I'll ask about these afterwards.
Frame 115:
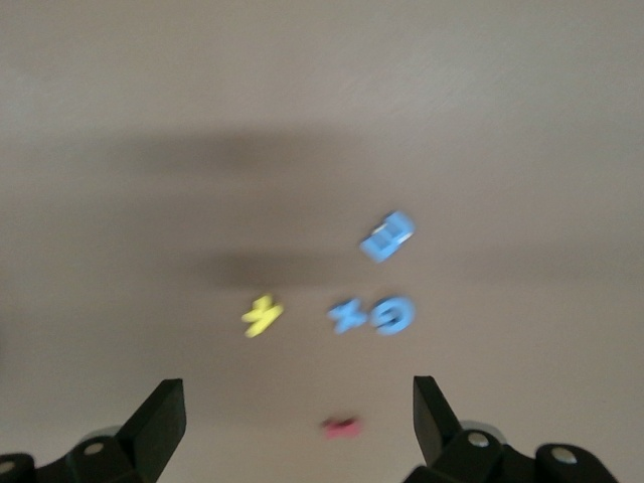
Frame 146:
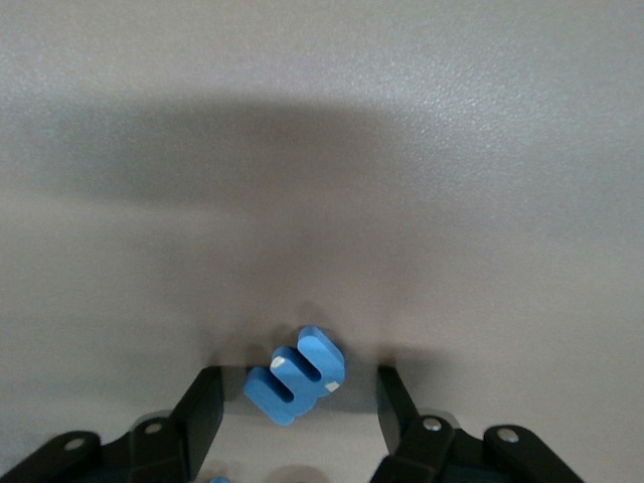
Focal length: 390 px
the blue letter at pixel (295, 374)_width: 2.5 cm
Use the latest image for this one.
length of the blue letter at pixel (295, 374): 3.8 cm
